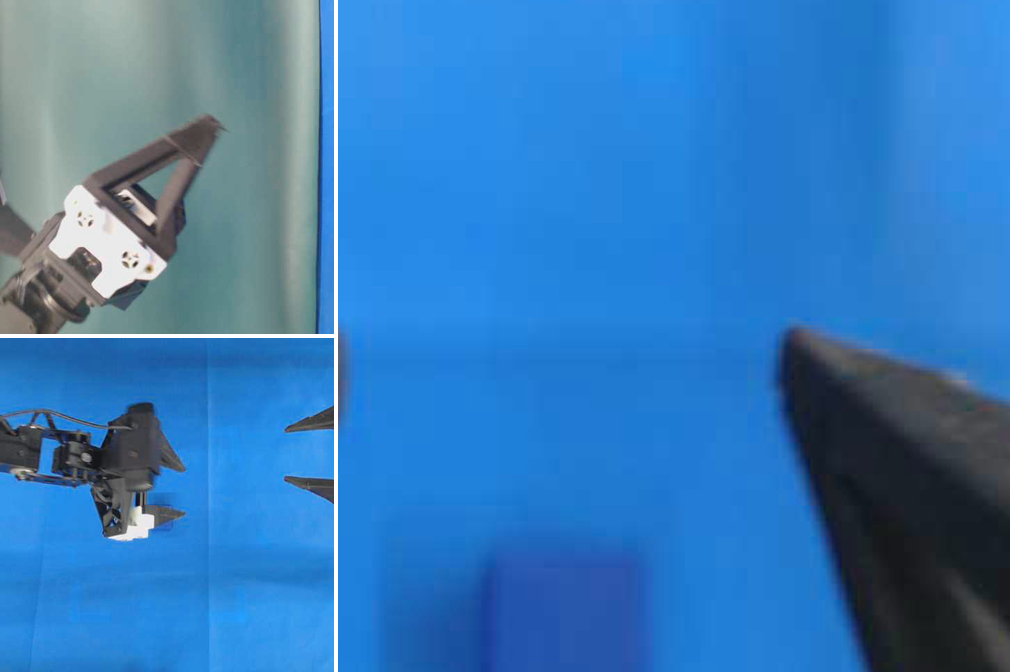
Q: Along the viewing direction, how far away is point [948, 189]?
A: Depth: 15.2 inches.
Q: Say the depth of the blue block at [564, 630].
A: 11.3 inches from the camera.
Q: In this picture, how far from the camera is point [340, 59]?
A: About 14.7 inches from the camera.
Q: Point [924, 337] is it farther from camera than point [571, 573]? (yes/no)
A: Yes
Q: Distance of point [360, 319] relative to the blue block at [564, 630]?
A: They're about 4.4 inches apart.
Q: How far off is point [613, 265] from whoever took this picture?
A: 14.3 inches or so.
